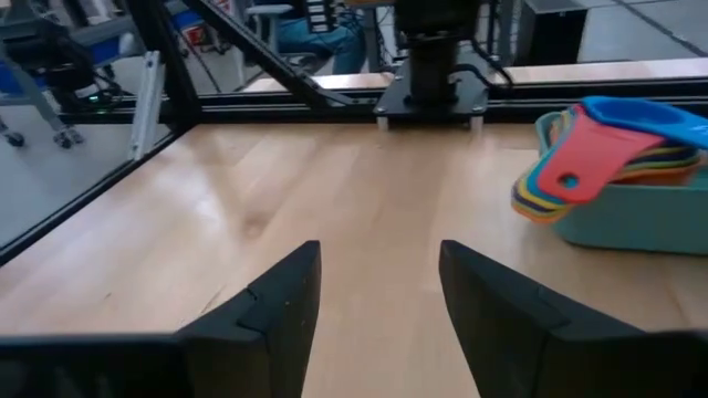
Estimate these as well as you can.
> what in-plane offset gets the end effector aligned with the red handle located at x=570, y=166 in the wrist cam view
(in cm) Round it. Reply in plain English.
Move 11 cm to the right and 0 cm up.
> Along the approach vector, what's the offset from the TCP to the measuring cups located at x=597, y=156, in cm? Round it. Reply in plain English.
Estimated 9 cm.
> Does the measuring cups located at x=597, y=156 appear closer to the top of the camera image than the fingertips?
Yes.
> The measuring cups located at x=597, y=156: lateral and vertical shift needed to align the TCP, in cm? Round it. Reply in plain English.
Correction is 12 cm to the right and 1 cm up.
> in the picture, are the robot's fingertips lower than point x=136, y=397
No.
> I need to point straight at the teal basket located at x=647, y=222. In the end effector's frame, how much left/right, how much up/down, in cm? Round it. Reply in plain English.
Aligning the claw with the teal basket located at x=647, y=222 in the gripper's frame takes 17 cm to the right and 4 cm down.
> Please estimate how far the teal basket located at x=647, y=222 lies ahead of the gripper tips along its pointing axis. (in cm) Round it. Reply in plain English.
10 cm ahead.
